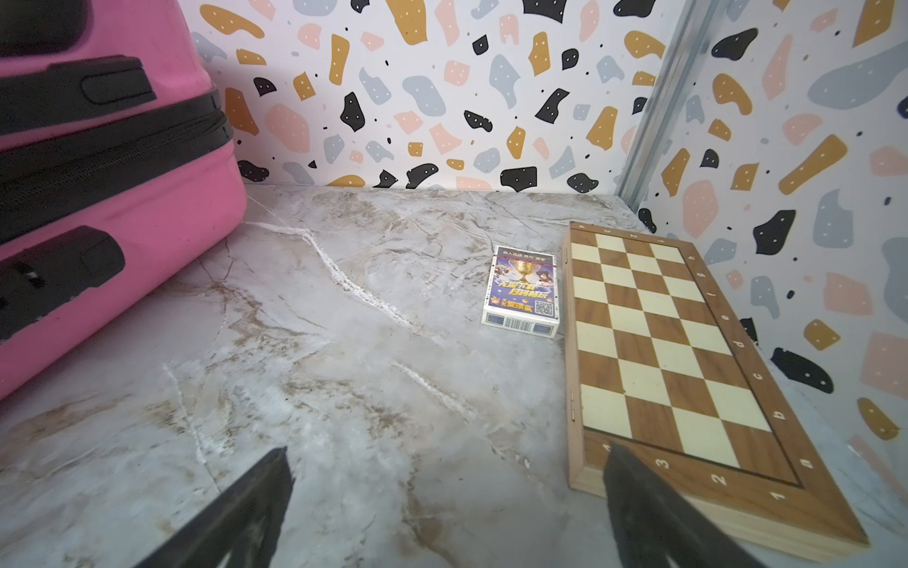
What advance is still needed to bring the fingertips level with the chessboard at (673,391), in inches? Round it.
3 inches
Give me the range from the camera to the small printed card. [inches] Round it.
10 inches
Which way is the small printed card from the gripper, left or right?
right
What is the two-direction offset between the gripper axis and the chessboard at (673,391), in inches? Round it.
right by 5 inches and down by 2 inches
